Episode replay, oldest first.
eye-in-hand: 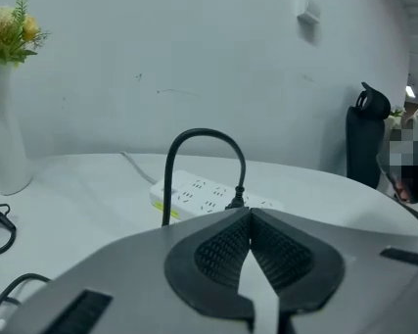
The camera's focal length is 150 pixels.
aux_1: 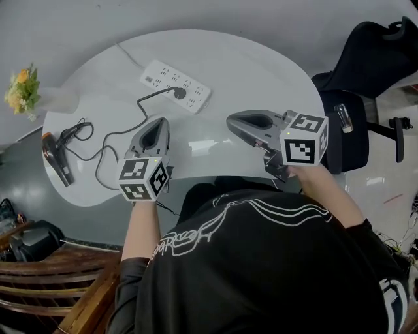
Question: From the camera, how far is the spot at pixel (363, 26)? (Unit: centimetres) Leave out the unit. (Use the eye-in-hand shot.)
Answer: 29.9

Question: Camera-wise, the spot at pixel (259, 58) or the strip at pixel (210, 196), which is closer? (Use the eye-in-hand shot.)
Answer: strip at pixel (210, 196)

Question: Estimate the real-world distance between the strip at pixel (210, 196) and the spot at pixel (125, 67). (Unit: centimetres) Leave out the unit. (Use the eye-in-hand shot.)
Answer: 40.6

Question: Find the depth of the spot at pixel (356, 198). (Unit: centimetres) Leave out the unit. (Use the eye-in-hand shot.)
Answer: 28.1

